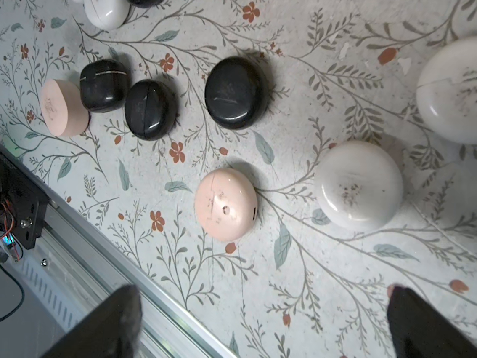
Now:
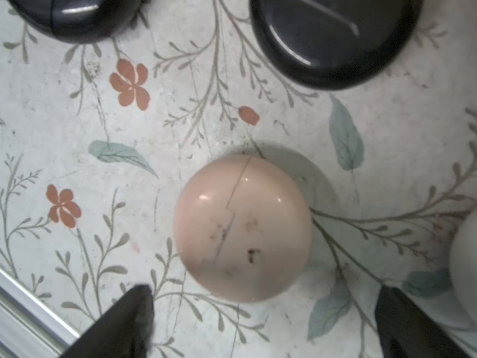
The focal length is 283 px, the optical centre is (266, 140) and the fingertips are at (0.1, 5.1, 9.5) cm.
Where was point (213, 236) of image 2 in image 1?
[208, 205]
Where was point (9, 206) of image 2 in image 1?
[136, 227]
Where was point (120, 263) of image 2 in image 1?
[183, 245]
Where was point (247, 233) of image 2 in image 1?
[220, 199]
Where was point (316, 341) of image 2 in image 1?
[281, 268]
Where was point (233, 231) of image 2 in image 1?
[215, 200]
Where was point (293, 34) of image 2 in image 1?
[221, 111]
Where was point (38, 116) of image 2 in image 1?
[144, 178]
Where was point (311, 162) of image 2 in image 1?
[253, 165]
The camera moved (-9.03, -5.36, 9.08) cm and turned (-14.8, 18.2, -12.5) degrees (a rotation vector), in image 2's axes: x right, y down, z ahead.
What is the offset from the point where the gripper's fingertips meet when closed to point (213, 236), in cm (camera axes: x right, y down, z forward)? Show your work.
Match in image 1: (208, 205)
Lens distortion: small
Corrected for the turn = (208, 205) rotated by (14.8, -18.2, 12.5) degrees = (100, 108)
Disparity in y = 108 - 236 = -128 px
Pixels from centre = 108 - 140 = -32 px
Depth = (focal length * move down - pixels from centre * move ahead) / disparity = (283 * (-5.36) - (-32) * 9.08) / (-128) = (-1516.88 - (-290.56)) / (-128) = -1226.32 / (-128) = 9.6 cm
Right of the camera ~ -1.8 cm
Down from the camera ~ 3.0 cm
Offset = (right, down, depth) - fingertips = (-1.8, 3.0, 9.6) - (0.1, 5.1, 9.5) = (-1.9, -2.1, 0.1) cm
Between the fingers? maybe
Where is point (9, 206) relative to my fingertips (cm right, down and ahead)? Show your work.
Match in image 1: (136, 227)
Lens distortion: small, but non-square pixels can throw off triangulation
Estimated depth ~ 13.1 cm
Right of the camera ~ -11.9 cm
Down from the camera ~ 2.8 cm
Offset = (right, down, depth) - fingertips = (-11.9, 2.8, 13.1) - (0.1, 5.1, 9.5) = (-12.0, -2.3, 3.6) cm
Between the fingers? no
